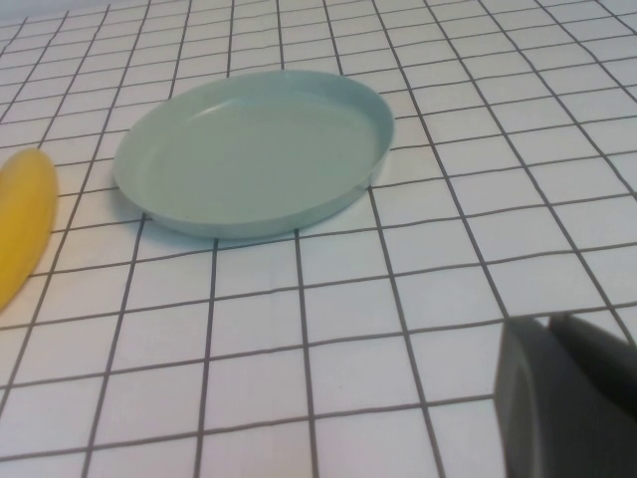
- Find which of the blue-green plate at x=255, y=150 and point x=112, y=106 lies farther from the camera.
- Probably point x=112, y=106.
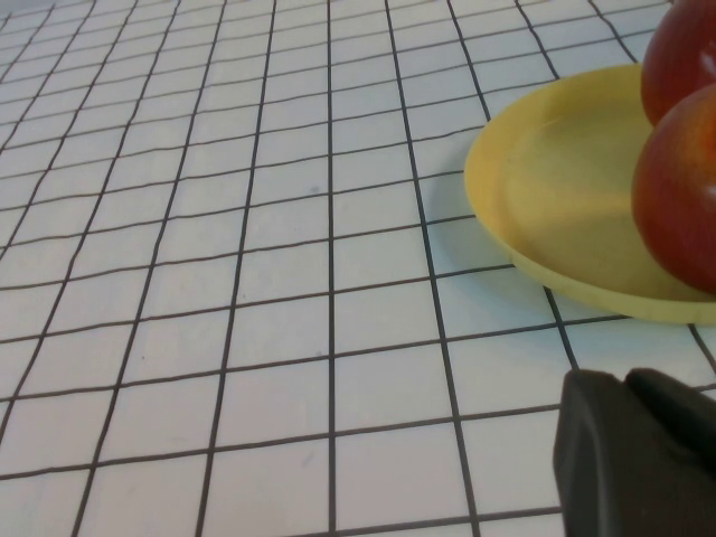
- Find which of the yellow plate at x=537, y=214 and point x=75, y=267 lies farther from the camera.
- Probably point x=75, y=267.
